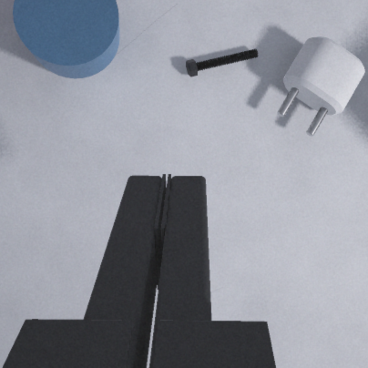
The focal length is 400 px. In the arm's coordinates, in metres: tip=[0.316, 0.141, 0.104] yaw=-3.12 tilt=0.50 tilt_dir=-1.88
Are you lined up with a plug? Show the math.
Plug: at (321, 78)
Going straight down, the gripper lands at: (154, 189)
Offset right in the picture ~ 0.081 m
Offset up in the picture ~ 0.056 m
Picture right, in the arm's axes = (cos(yaw), sin(yaw)) = (cos(-3.12), sin(-3.12)) = (-1.000, -0.022)
Picture up, in the arm's axes = (-sin(yaw), cos(yaw)) = (0.022, -1.000)
Move = offset right * picture right + offset up * picture up = 0.081 * (-1.000, -0.022) + 0.056 * (0.022, -1.000) = (-0.080, -0.058) m
Goal = tip + move = (0.316, 0.141) + (-0.080, -0.058) = (0.236, 0.083) m
Length of the move = sqrt((-0.080)**2 + (-0.058)**2) = 0.099 m
Lined up (within 0.02 m)? 0.099 >= 0.02, so no
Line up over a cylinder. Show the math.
Cylinder: at (67, 20)
Going straight down, the gripper lands at: (154, 189)
Offset right in the picture ~ -0.041 m
Offset up in the picture ~ 0.077 m
Picture right, in the arm's axes = (cos(yaw), sin(yaw)) = (cos(-3.12), sin(-3.12)) = (-1.000, -0.022)
Picture up, in the arm's axes = (-sin(yaw), cos(yaw)) = (0.022, -1.000)
Move = offset right * picture right + offset up * picture up = -0.041 * (-1.000, -0.022) + 0.077 * (0.022, -1.000) = (0.043, -0.076) m
Goal = tip + move = (0.316, 0.141) + (0.043, -0.076) = (0.359, 0.065) m
Length of the move = sqrt(0.043**2 + (-0.076)**2) = 0.087 m
Lined up already (within 0.02 m)? 0.087 >= 0.02, so no
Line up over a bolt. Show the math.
Bolt: at (219, 61)
Going straight down, the gripper lands at: (154, 189)
Offset right in the picture ~ 0.032 m
Offset up in the picture ~ 0.067 m
Picture right, in the arm's axes = (cos(yaw), sin(yaw)) = (cos(-3.12), sin(-3.12)) = (-1.000, -0.022)
Picture up, in the arm's axes = (-sin(yaw), cos(yaw)) = (0.022, -1.000)
Move = offset right * picture right + offset up * picture up = 0.032 * (-1.000, -0.022) + 0.067 * (0.022, -1.000) = (-0.031, -0.068) m
Goal = tip + move = (0.316, 0.141) + (-0.031, -0.068) = (0.285, 0.073) m
Length of the move = sqrt((-0.031)**2 + (-0.068)**2) = 0.075 m
Lined up already (within 0.02 m)? 0.075 >= 0.02, so no
